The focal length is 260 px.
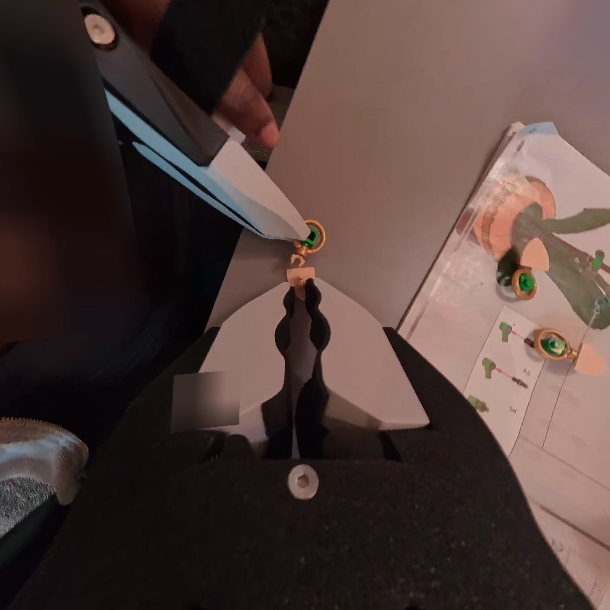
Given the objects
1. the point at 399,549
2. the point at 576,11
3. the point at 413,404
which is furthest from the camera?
the point at 576,11

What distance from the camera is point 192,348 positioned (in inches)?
3.34

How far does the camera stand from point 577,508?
142 millimetres

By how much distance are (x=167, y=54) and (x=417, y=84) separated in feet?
0.512

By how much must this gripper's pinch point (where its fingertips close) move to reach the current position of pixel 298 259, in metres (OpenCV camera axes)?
(-0.002, -0.016, 0.005)

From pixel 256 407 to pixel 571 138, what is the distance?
250 mm

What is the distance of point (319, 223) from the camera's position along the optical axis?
0.500 ft

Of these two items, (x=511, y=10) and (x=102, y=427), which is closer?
(x=511, y=10)

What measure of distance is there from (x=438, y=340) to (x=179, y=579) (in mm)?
148

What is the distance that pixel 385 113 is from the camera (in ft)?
0.530

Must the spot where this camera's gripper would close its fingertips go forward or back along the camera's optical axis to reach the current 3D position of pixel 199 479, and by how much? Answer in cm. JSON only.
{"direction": "back", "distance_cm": 9.4}

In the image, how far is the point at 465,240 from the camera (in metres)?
0.156

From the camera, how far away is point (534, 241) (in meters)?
0.148

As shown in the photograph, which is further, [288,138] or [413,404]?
[288,138]

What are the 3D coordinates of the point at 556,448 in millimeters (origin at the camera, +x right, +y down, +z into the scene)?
(143, 81, 145)

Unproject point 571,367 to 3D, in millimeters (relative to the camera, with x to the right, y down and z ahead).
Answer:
(158, 37, 151)

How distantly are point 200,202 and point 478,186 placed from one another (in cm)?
25.1

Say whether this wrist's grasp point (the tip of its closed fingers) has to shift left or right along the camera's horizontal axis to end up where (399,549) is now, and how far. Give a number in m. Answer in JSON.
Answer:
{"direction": "right", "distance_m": 0.017}

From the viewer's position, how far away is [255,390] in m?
0.071

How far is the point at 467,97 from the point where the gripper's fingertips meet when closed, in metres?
0.165

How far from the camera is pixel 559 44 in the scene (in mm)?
173

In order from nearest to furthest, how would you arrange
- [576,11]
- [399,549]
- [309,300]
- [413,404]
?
1. [399,549]
2. [413,404]
3. [309,300]
4. [576,11]

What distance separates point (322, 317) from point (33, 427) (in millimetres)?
230

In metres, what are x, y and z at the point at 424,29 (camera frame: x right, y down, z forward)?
(0.078, -0.181, 0.168)

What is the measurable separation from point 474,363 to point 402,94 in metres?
0.173

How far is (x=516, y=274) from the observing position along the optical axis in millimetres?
147
